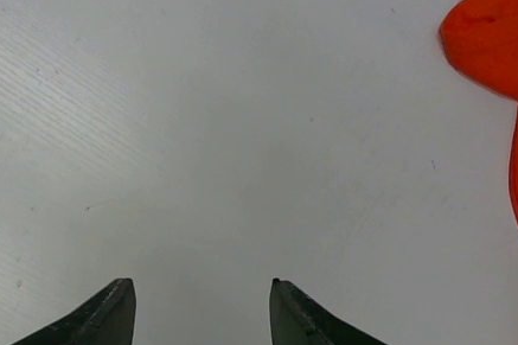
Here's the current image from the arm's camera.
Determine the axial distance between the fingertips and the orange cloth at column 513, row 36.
About 26.4cm.

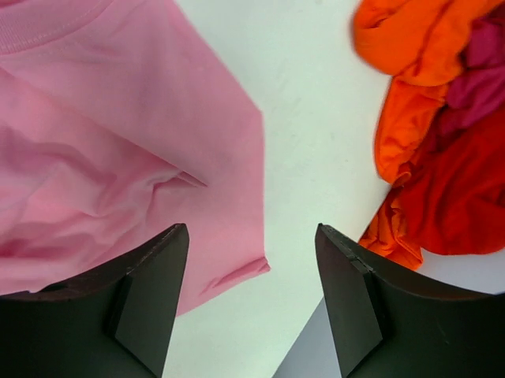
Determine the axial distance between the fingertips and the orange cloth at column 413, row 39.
About 22.1cm.

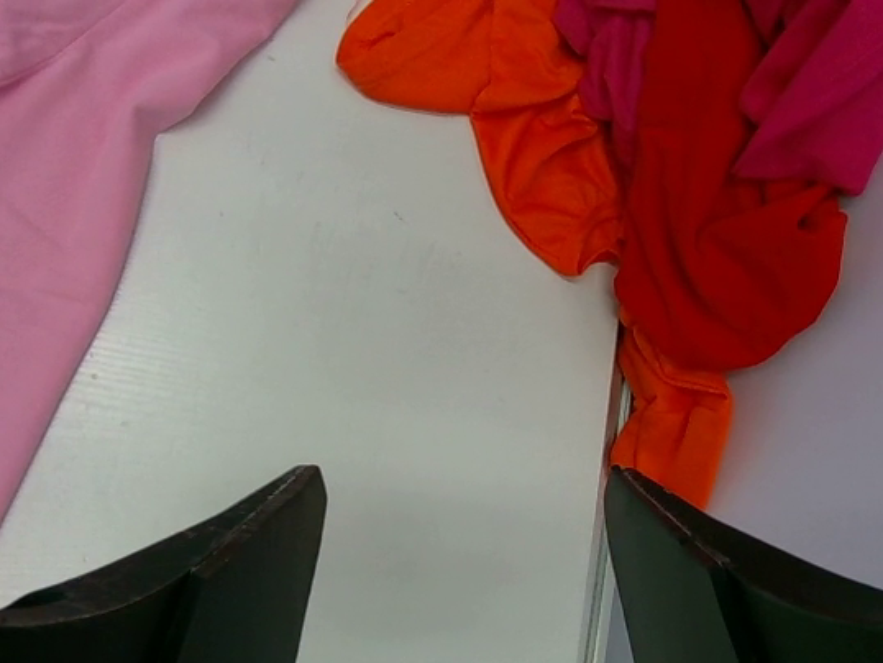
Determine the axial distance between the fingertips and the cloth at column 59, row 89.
About 26.7cm.

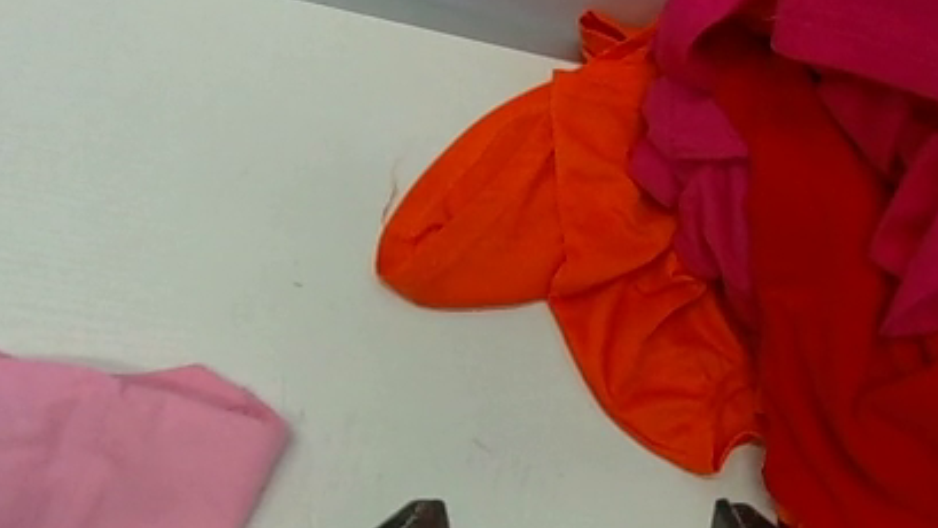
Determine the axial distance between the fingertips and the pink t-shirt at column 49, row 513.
About 13.0cm.

